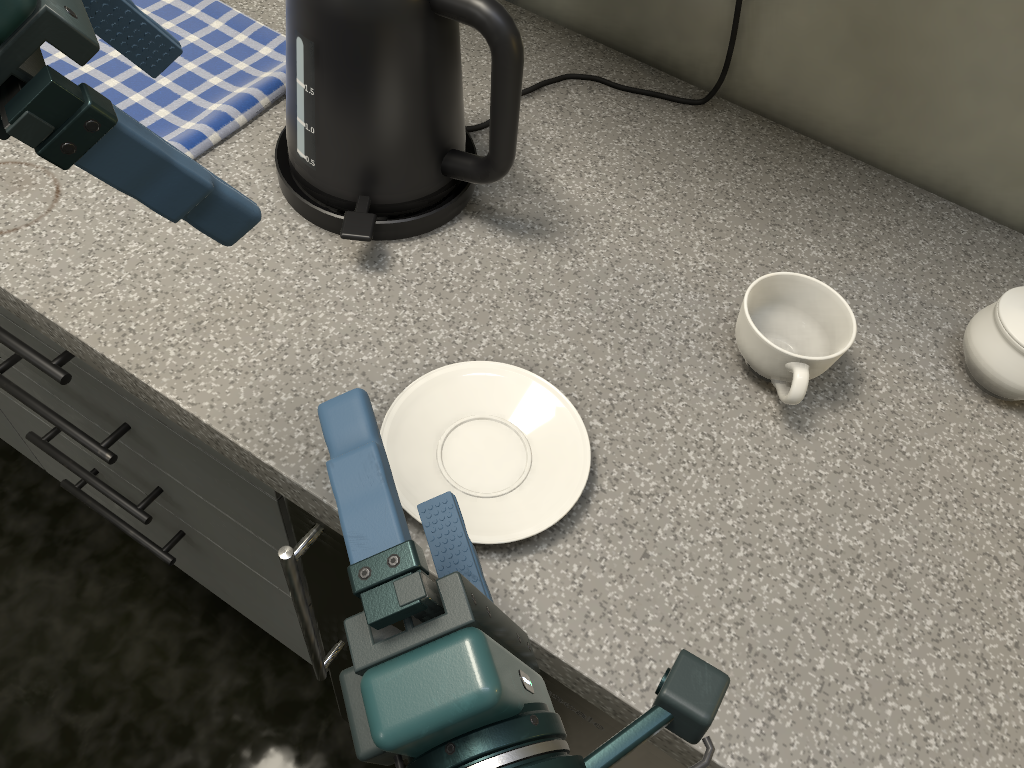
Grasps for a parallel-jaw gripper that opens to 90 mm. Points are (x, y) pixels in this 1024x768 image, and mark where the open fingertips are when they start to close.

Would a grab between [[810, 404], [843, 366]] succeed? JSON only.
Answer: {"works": false, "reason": "too_narrow"}

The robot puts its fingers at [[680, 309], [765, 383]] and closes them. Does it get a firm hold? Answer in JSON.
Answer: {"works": false, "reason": "finger_hits_object"}

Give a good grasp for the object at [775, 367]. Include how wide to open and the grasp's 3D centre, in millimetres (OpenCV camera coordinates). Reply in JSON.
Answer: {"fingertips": [[721, 321], [808, 398]], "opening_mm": 90, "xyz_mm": [195, -20, 628]}

